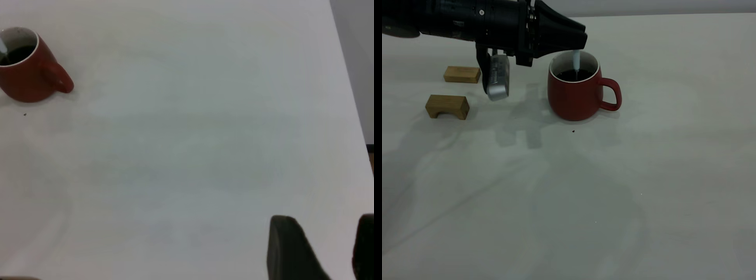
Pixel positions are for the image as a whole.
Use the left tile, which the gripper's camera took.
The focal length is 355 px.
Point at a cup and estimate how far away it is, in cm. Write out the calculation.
Location: (26, 75)
Endpoints: (36, 33), (36, 101)
Apparent size = 101 − 33 = 68 px
Physical size ≈ 11.0 cm
Depth = focal length × physical size ÷ apparent size = 355 × 11.0 ÷ 68 = 57.4 cm
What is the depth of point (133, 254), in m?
0.46
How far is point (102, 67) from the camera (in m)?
0.62
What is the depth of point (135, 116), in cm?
56.6
